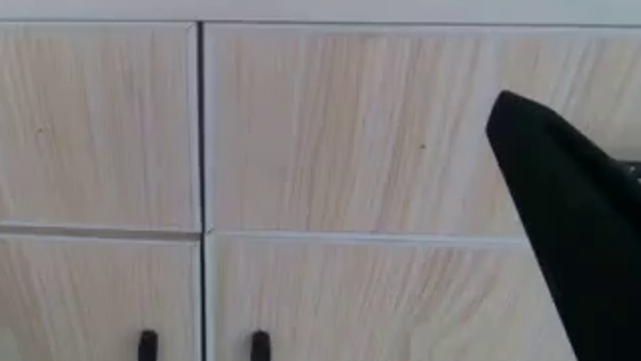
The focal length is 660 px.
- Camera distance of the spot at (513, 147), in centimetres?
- approximately 12.5 cm
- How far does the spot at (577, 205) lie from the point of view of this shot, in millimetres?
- approximately 105 mm
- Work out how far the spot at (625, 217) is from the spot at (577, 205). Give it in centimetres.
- approximately 0.7 cm
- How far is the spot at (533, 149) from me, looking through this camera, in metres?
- approximately 0.118 m
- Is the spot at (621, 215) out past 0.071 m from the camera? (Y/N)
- Y
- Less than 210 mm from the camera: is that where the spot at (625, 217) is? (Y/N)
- Y
